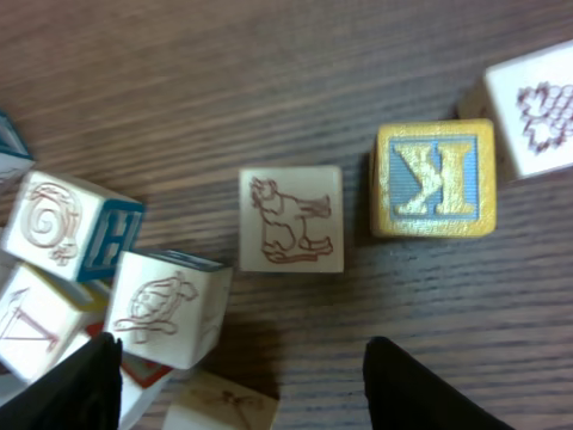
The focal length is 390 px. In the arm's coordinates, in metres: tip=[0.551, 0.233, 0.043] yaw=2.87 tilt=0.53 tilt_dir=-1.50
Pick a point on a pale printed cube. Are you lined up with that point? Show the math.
Pale printed cube: at (293, 202)
Where the gripper would land: (278, 318)
Offset right in the picture ≈ 0.009 m
Offset up in the picture ≈ 0.039 m
Picture right, in the arm's axes = (cos(yaw), sin(yaw)) = (cos(2.87), sin(2.87)) = (-0.963, 0.268)
Picture up, in the arm's axes = (-sin(yaw), cos(yaw)) = (-0.268, -0.963)
Move = offset right · picture right + offset up · picture up = 0.009 · (-0.963, 0.268) + 0.039 · (-0.268, -0.963) = (-0.019, -0.035) m
Target = tip + move = (0.551, 0.233) + (-0.019, -0.035) = (0.532, 0.198) m
Length of the move = √((-0.019)² + (-0.035)²) = 0.040 m
Lined up (within 0.02 m)? 0.040 ≥ 0.02, so no
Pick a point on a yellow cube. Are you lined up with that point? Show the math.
Yellow cube: at (432, 157)
Where the gripper would land: (278, 318)
Offset right in the picture ≈ 0.046 m
Offset up in the picture ≈ 0.051 m
Picture right, in the arm's axes = (cos(yaw), sin(yaw)) = (cos(2.87), sin(2.87)) = (-0.963, 0.268)
Picture up, in the arm's axes = (-sin(yaw), cos(yaw)) = (-0.268, -0.963)
Move = offset right · picture right + offset up · picture up = 0.046 · (-0.963, 0.268) + 0.051 · (-0.268, -0.963) = (-0.058, -0.037) m
Target = tip + move = (0.551, 0.233) + (-0.058, -0.037) = (0.493, 0.196) m
Length of the move = √((-0.058)² + (-0.037)²) = 0.069 m
Lined up (within 0.02 m)? 0.069 ≥ 0.02, so no
